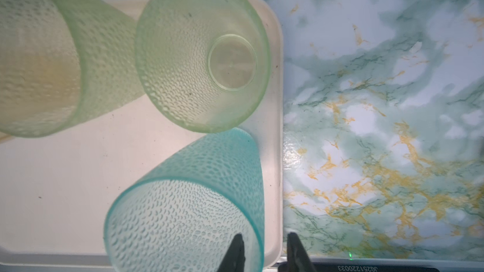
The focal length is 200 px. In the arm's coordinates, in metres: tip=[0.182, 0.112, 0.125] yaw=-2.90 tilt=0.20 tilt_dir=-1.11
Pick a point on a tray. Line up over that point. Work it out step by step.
Tray: pixel (45, 185)
Spot straight below the gripper: (261, 242)
Gap right in the picture ≈ -0.253 m
Gap up in the picture ≈ -0.041 m (as if seen from straight overhead; perspective puts the point's pixel above the landing spot)
Picture right, in the arm's axes = (cos(yaw), sin(yaw)) = (cos(-2.90), sin(-2.90)) = (-0.971, -0.239)
Picture up, in the arm's axes = (-sin(yaw), cos(yaw)) = (0.239, -0.971)
Move = gap right × picture right + gap up × picture up = -0.253 × (-0.971, -0.239) + (-0.041) × (0.239, -0.971) = (0.236, 0.100) m
Target = tip + move = (0.182, 0.112) + (0.236, 0.100) = (0.418, 0.212) m
Distance to move = √(0.236² + 0.100²) = 0.256 m
Lined up before moving (within 0.02 m)? 0.256 ≥ 0.02, so no
